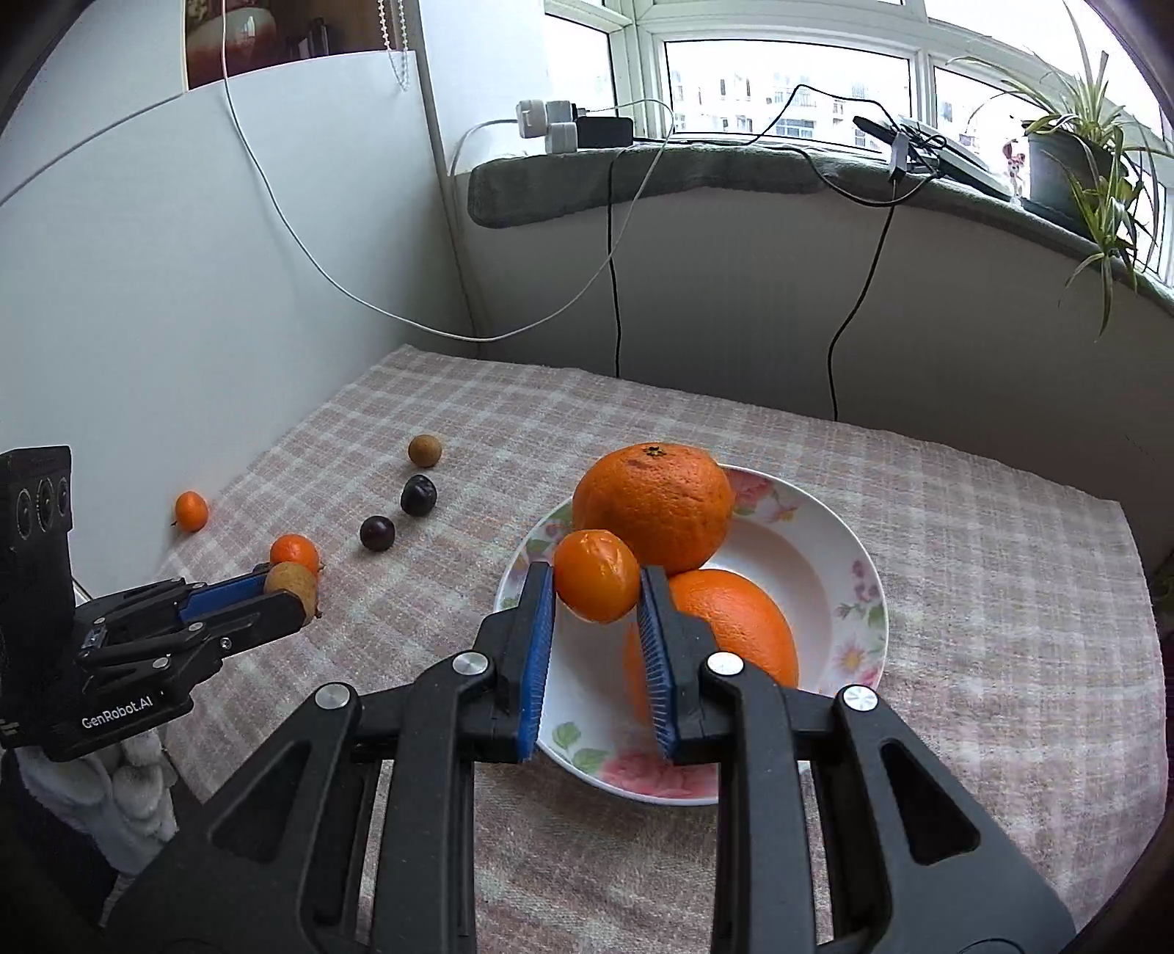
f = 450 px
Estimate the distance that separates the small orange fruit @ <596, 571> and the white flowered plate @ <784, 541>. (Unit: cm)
14.6 cm
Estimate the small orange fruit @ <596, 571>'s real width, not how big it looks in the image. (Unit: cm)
2.6 cm
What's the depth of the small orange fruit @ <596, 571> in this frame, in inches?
4.4 in
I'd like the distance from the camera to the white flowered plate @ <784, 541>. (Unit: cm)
21.8 cm
